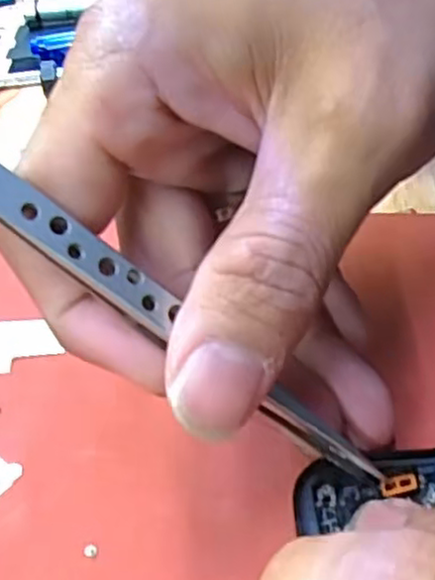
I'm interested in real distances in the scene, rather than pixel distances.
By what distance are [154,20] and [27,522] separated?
0.358 feet

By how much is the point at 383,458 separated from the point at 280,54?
0.289 feet

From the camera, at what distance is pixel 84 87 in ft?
0.423

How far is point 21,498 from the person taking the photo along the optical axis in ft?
0.534

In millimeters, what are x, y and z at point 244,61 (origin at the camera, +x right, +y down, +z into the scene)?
(5, -43, 129)

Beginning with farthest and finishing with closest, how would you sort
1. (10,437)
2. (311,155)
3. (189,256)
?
(10,437) → (189,256) → (311,155)

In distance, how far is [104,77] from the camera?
12.8cm

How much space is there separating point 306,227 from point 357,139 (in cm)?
1.8

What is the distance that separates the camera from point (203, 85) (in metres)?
0.130

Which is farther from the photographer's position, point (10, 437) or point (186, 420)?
point (10, 437)

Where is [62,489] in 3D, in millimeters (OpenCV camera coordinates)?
(-35, 45, 163)

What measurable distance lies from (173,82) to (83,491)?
3.64 inches

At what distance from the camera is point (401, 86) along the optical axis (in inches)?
4.93

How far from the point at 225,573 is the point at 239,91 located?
95 mm

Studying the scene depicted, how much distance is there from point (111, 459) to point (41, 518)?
0.78 inches

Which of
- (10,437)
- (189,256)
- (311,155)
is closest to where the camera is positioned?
(311,155)

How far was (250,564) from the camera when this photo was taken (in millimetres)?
149

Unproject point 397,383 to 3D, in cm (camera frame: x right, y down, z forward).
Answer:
(4.4, 2.2, 18.1)

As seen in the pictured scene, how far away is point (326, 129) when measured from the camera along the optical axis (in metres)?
0.124

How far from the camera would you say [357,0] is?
129 mm

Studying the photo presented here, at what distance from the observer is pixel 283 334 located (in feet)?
0.432

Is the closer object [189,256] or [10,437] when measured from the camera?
[189,256]

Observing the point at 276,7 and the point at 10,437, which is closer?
the point at 276,7
